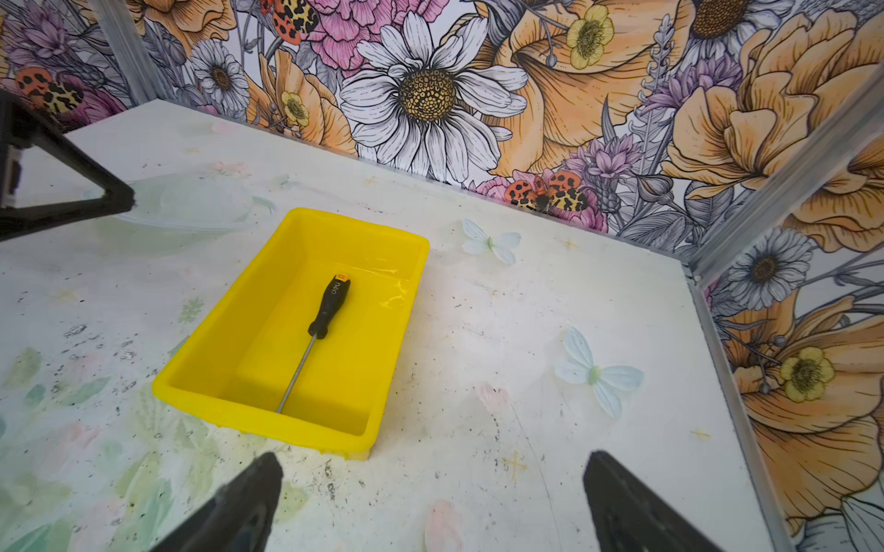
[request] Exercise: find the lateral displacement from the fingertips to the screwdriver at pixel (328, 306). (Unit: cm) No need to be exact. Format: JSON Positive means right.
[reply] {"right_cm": -12}
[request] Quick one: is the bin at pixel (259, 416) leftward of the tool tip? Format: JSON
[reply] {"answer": true}
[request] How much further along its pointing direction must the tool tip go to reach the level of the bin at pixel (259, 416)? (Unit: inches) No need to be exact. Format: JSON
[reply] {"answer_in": 4}
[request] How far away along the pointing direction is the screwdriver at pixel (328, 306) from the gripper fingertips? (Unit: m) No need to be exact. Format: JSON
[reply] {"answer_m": 0.26}
